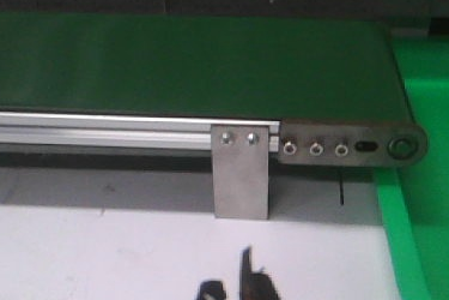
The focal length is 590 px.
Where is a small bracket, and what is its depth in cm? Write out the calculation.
Position in the image: (238, 145)
Opposite edges: (213, 172), (267, 172)
Apparent span = 267 − 213 = 54 px
Actual span ≈ 3.2 cm
Depth = focal length × actual span ÷ apparent span = 590 × 3.2 ÷ 54 = 35.0 cm
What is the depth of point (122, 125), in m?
0.338
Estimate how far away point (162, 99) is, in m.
0.352
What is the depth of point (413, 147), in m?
0.328
